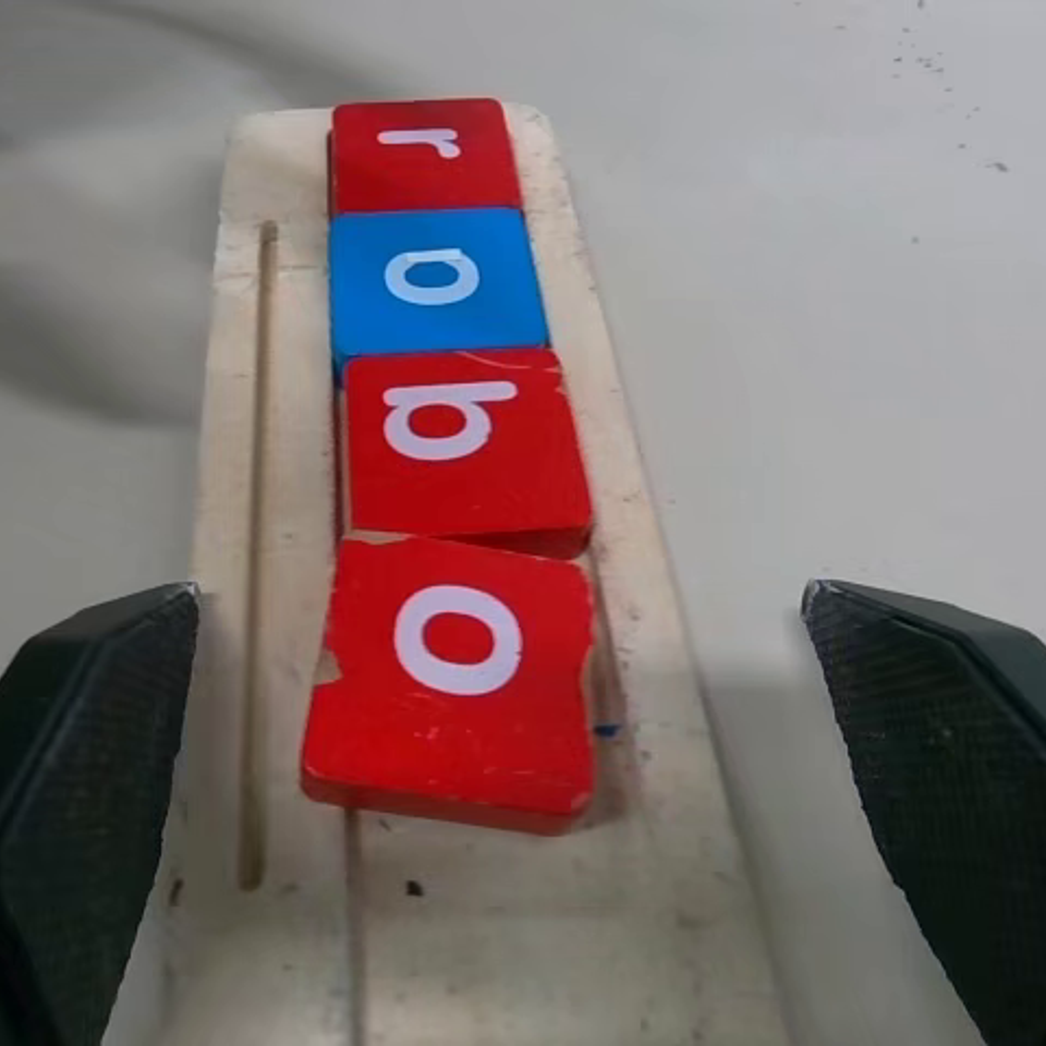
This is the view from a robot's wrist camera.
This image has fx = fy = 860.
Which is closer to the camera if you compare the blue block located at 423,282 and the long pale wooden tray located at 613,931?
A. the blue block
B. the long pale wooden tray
B. the long pale wooden tray
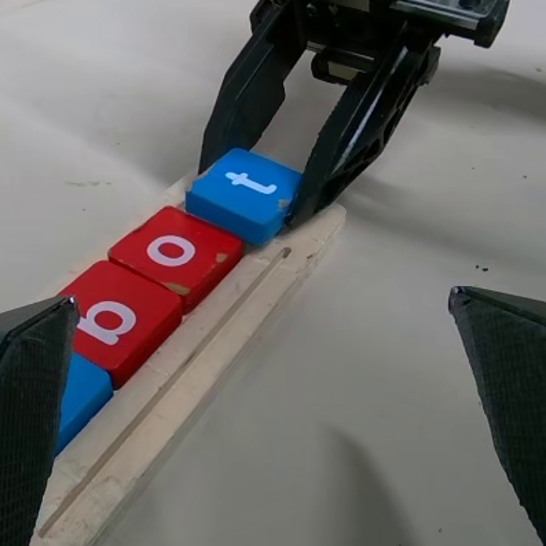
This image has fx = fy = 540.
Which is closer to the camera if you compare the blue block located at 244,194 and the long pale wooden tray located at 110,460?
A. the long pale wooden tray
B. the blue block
A. the long pale wooden tray
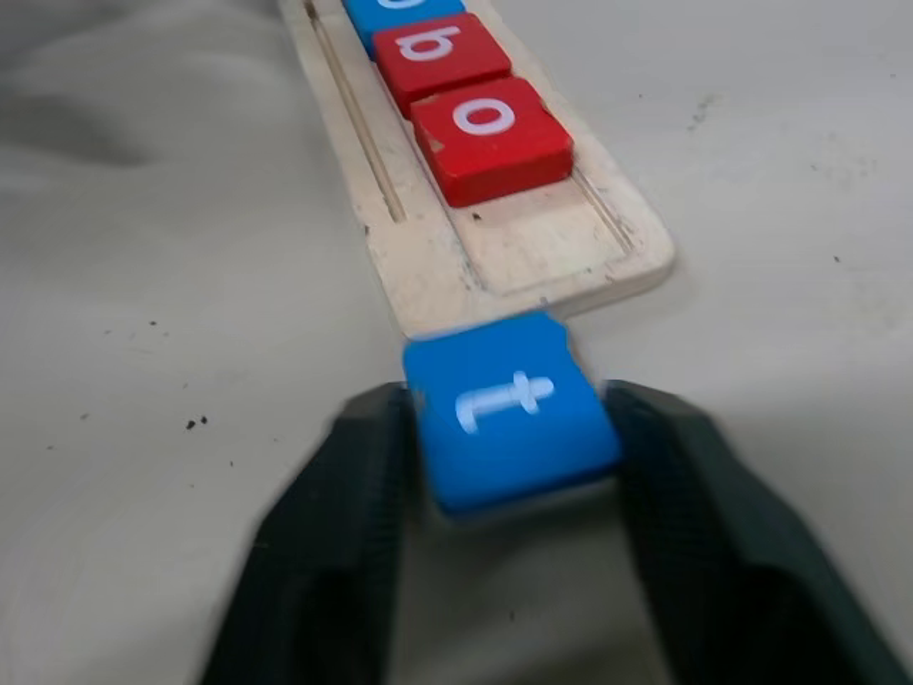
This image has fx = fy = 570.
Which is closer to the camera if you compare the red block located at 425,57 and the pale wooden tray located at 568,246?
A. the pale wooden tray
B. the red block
A. the pale wooden tray
